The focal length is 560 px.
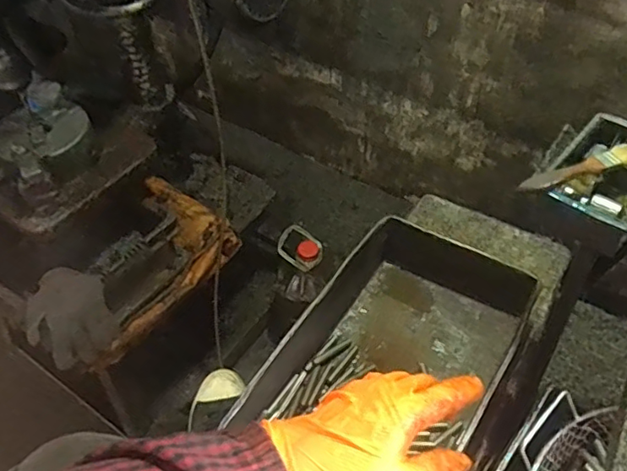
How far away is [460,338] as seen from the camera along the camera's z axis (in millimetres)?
908

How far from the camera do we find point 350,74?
5.693 feet

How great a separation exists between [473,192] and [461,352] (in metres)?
0.898

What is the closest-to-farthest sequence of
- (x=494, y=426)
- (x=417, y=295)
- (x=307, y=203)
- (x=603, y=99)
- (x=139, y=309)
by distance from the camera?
(x=494, y=426)
(x=417, y=295)
(x=139, y=309)
(x=603, y=99)
(x=307, y=203)

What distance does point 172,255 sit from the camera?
1134mm

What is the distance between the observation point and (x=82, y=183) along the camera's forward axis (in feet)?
3.368

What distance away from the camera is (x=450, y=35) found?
1.383 metres

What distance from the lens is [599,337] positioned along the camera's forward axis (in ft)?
3.548

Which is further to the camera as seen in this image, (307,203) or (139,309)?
(307,203)

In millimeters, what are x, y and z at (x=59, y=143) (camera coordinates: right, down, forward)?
(-436, -159, 988)

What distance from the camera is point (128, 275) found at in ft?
3.488

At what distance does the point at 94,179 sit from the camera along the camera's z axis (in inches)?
41.64

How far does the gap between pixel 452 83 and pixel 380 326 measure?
820 mm

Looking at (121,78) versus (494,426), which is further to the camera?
(121,78)

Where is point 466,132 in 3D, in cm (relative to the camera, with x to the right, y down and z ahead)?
(43.6, -29.3, 156.2)

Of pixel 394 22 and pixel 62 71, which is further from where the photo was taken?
pixel 394 22

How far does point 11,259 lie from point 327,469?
1.136 metres

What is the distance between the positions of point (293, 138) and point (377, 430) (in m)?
1.717

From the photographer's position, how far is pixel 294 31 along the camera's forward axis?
1749mm

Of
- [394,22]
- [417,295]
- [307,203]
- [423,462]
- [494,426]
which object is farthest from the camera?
[307,203]

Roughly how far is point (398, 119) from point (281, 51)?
45.8cm

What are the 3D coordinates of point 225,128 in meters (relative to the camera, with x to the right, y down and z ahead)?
(-0.329, -0.401, 2.108)

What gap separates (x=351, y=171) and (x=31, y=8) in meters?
1.258
